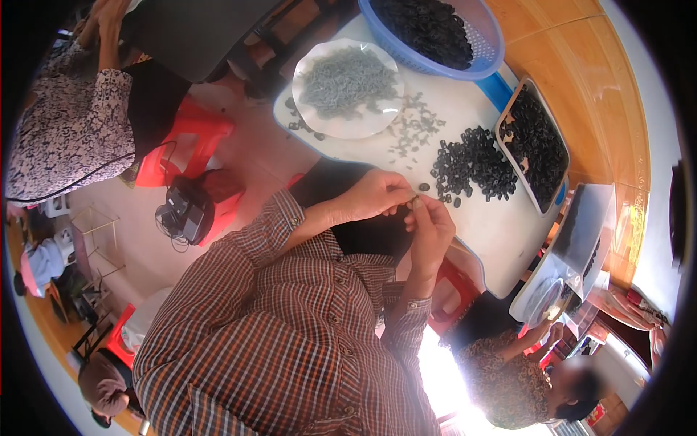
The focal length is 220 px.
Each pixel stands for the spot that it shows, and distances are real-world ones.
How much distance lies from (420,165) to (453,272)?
0.940 meters

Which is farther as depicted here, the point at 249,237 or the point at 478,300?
the point at 478,300

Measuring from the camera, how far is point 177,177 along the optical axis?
2.101ft

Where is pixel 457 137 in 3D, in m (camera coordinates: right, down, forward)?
(0.229, -0.162, 0.396)

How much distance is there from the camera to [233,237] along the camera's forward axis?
0.335 meters

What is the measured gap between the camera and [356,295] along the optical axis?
0.362m

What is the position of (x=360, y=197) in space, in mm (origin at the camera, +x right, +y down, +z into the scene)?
(21, -28, 328)

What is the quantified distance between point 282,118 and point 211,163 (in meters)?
0.886

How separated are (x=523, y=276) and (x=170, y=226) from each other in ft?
4.104

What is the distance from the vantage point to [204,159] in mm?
773

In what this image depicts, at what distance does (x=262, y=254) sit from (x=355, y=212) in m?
0.165

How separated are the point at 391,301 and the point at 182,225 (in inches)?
28.32

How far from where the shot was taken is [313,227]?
34.8cm

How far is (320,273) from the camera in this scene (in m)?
0.352

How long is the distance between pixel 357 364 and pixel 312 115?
36.2 centimetres

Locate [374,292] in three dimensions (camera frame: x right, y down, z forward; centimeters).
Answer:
(5.7, 15.4, 43.5)

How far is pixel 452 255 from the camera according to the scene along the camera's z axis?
127.4 cm

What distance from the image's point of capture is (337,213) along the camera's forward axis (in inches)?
13.31

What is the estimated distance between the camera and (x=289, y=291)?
0.308 m
